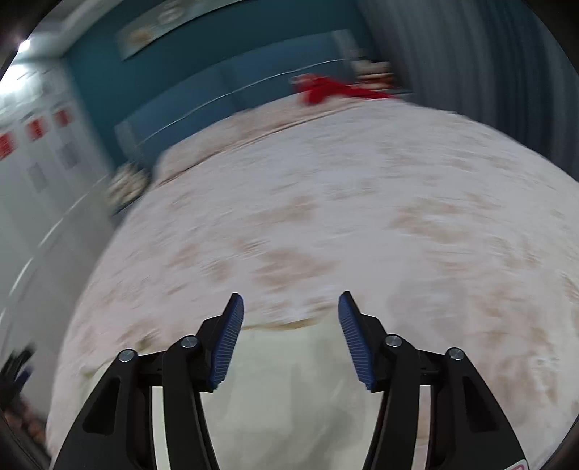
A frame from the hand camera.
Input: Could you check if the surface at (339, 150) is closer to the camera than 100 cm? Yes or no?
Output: yes
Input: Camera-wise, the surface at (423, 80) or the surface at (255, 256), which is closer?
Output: surface at (255, 256)
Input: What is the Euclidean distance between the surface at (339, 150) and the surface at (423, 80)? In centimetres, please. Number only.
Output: 130.2
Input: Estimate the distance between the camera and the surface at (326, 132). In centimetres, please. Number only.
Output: 86.0
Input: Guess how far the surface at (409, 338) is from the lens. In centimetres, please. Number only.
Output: 21.5
